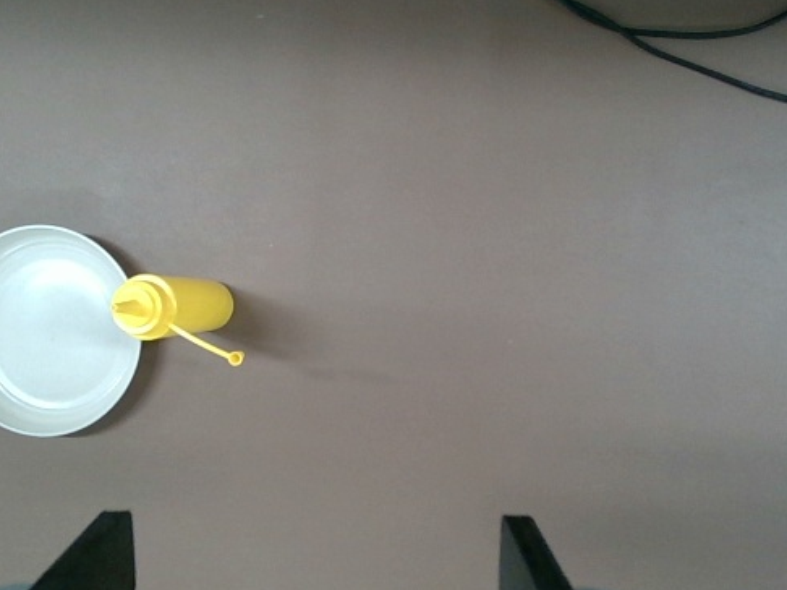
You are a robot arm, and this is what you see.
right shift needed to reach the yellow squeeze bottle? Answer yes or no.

No.

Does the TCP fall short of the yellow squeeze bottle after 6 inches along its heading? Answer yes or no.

Yes.

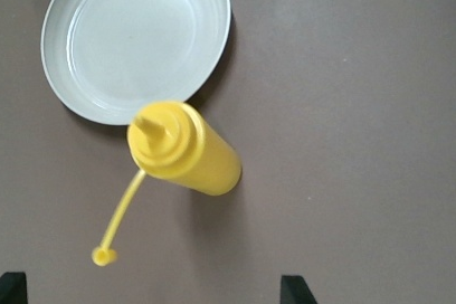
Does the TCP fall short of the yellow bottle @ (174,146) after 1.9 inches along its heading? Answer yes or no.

Yes.

